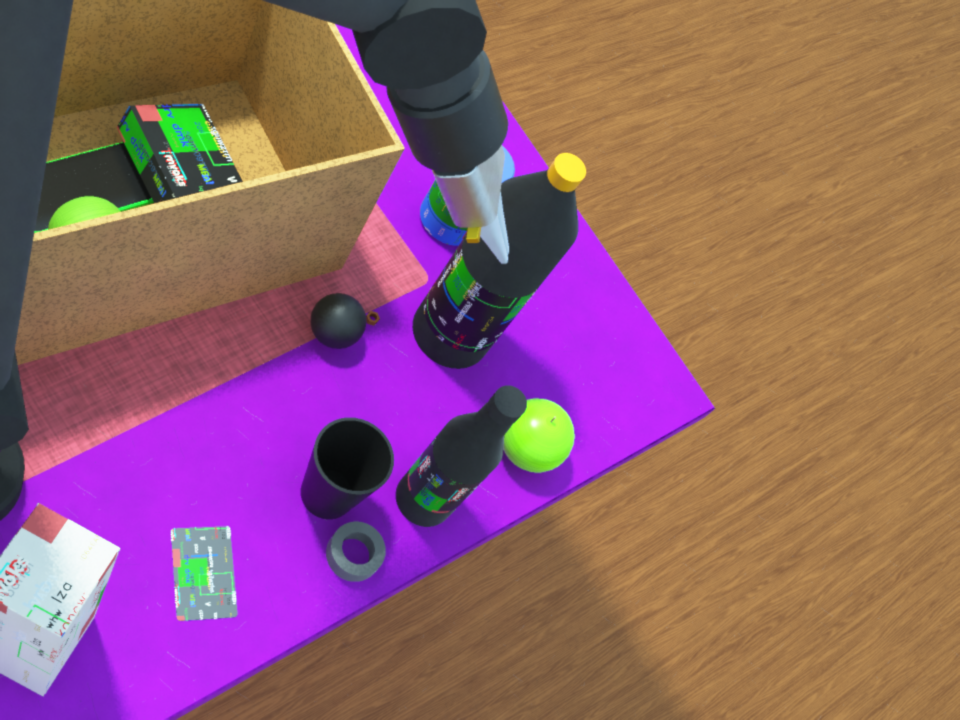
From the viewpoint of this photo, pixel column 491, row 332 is 128.3 cm away.
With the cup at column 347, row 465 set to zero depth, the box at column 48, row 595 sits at -31.3 cm.
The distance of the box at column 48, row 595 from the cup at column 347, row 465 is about 36.8 cm.
